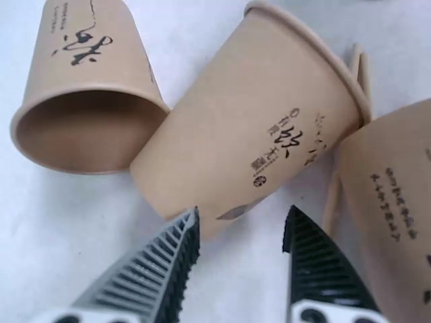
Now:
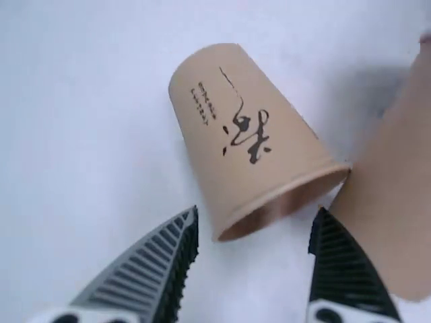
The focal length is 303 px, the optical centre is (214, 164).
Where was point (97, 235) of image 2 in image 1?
out of view
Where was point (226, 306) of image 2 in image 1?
[30, 276]
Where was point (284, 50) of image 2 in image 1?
[177, 48]
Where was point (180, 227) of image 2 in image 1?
on the gripper
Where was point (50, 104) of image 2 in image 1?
out of view
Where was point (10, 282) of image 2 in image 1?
out of view
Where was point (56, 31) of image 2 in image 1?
out of view
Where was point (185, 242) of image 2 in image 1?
on the gripper
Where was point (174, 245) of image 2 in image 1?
on the gripper
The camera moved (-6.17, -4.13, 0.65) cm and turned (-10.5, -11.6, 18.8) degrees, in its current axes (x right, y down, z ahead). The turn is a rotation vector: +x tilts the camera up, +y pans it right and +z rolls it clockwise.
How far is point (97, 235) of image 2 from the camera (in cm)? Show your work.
Match in image 1: out of view, so can't triangulate
Depth ≈ 29.1 cm
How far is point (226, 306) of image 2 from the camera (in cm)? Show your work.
Match in image 1: (30, 276)
Lens distortion: small
Without the rotation = (30, 276) rotated by (10.5, 11.6, -18.8) degrees = (143, 247)
Parallax in x = 143 - 226 = -83 px
Pixels from centre = 143 - 214 = -71 px
Depth = (focal length * move right - pixels from centre * move ahead) / parallax = (303 * (-6.17) - (-71) * 0.65) / (-83) = (-1869.51 - (-46.15)) / (-83) = -1823.36 / (-83) = 22.0 cm
